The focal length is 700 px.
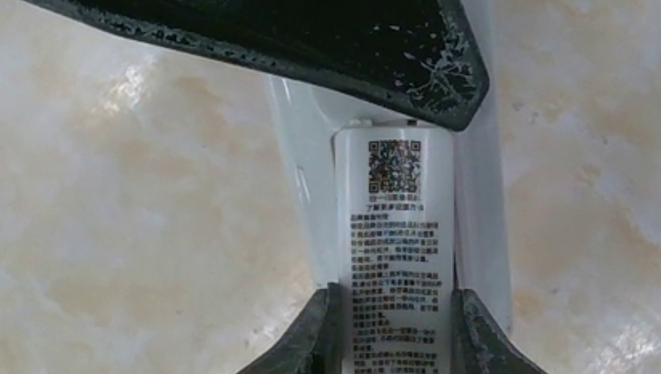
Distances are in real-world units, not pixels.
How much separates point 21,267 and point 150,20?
0.228 m

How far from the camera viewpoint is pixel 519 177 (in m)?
0.262

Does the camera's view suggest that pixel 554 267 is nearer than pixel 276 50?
No

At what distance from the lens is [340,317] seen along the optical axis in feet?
0.458

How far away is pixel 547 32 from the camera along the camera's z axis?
25.9 cm

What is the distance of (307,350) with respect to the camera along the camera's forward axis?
0.106 m

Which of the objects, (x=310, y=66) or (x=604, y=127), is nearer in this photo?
(x=310, y=66)

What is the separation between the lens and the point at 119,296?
0.980ft

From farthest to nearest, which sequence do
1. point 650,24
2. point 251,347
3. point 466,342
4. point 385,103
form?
point 251,347, point 650,24, point 385,103, point 466,342

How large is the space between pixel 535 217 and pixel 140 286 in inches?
6.42

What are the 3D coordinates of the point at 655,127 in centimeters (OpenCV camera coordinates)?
(12.3, -2.3, 25.0)

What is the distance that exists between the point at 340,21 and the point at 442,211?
0.043 m

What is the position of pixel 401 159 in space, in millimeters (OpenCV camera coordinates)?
(15, -5, 139)

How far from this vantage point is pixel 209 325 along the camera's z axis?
291mm

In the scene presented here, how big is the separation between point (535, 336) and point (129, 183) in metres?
0.175

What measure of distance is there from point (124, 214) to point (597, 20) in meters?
0.204

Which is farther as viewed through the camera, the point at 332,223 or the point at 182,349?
the point at 182,349

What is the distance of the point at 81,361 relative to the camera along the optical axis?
303mm

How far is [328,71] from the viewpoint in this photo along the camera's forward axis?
12.5 centimetres

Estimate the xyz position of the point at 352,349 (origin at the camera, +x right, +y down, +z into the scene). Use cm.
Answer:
(0.5, 3.4, 14.6)

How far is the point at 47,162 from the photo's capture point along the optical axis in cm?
30.4

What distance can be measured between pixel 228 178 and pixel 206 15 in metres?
0.173

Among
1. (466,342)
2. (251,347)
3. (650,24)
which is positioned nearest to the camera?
(466,342)
